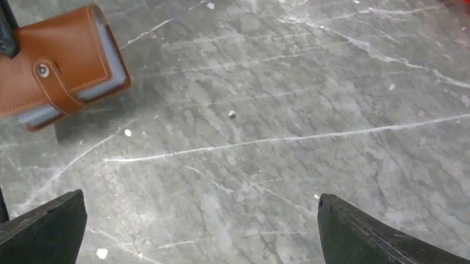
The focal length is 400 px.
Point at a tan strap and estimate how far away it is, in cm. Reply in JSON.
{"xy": [70, 105], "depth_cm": 32.5}
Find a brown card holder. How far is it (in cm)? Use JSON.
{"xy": [59, 67], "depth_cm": 31.7}
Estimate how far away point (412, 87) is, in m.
0.317
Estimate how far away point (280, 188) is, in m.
0.318
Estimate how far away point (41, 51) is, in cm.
31.9
